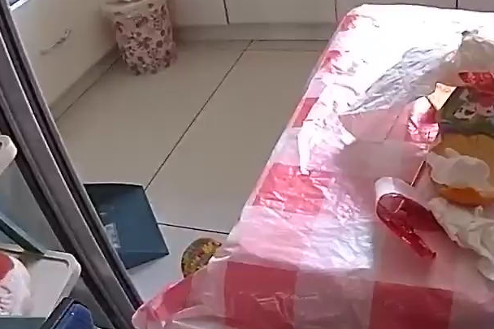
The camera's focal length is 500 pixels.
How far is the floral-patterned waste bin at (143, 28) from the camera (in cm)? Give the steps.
Actual size ≈ 18.4 cm
Edge pixels: (114, 35), (172, 26)
Size in pixels = √((172 − 114)² + (35 − 26)²) = 59 px
Distance from the camera = focal length × actual size ÷ size in pixels = 500 × 18.4 ÷ 59 = 155.9 cm
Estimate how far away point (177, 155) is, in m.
1.202
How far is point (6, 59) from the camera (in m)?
0.486
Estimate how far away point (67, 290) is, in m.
0.478
